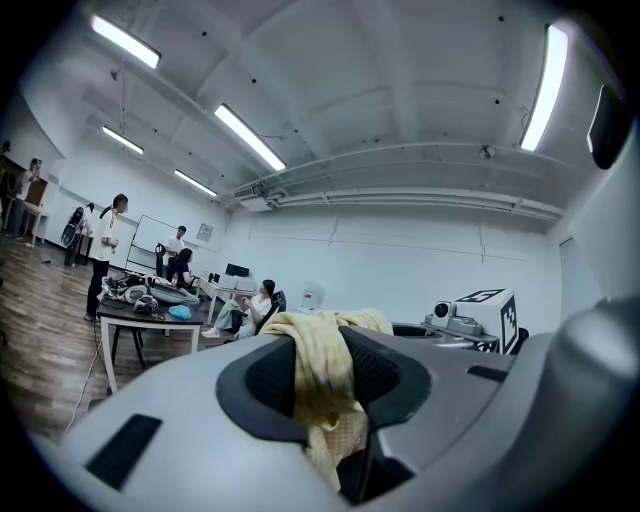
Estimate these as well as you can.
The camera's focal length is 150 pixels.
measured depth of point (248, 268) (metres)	3.63
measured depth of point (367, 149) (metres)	1.59
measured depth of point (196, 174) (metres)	3.25
